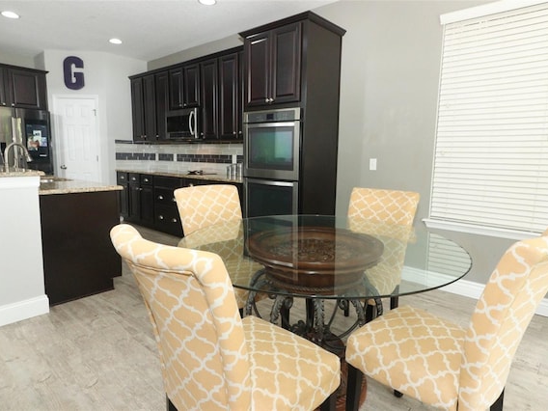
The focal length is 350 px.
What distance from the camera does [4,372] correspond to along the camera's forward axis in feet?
6.16

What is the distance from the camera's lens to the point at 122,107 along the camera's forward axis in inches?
230

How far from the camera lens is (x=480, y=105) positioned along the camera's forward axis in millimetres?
2705

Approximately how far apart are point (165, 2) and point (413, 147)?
2.87 m

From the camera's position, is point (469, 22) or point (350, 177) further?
point (350, 177)

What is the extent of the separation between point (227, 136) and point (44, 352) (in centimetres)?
291

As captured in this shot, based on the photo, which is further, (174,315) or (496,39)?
(496,39)

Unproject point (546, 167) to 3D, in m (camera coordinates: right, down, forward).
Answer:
(1.98, -0.28, 2.46)

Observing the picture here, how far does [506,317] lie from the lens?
35.2 inches

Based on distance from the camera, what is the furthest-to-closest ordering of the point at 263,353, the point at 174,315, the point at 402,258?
the point at 402,258, the point at 263,353, the point at 174,315

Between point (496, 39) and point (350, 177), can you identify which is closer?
point (496, 39)

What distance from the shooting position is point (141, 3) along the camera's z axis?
143 inches

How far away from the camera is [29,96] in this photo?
5.30 metres

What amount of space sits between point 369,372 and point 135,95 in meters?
5.72

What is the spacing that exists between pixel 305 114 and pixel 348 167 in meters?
0.73

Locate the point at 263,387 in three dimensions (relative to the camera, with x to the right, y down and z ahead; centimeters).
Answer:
(-3, 53, 101)

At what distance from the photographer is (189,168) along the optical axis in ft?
17.9

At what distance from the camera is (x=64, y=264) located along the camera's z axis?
274 centimetres

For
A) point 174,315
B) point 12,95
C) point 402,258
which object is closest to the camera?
point 174,315

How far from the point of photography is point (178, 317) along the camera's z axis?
85 centimetres

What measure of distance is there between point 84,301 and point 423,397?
2594mm

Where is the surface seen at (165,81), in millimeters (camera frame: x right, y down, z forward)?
(-1571, -1799, 5077)

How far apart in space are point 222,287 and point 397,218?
6.09 feet
